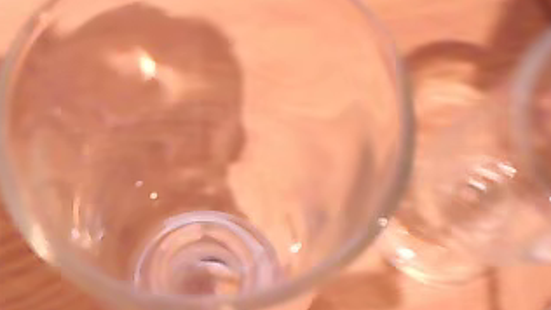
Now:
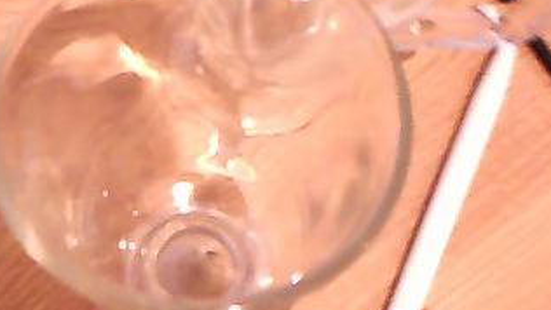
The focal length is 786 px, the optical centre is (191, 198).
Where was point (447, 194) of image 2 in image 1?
out of view
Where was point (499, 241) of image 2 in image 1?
out of view
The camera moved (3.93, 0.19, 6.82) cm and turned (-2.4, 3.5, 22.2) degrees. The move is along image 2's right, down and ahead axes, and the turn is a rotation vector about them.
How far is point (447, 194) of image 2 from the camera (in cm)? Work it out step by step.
In image 1: out of view, so can't triangulate
Estimated depth ≈ 23.2 cm
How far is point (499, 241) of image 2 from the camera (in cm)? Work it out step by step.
In image 1: out of view, so can't triangulate
Estimated depth ≈ 23.5 cm
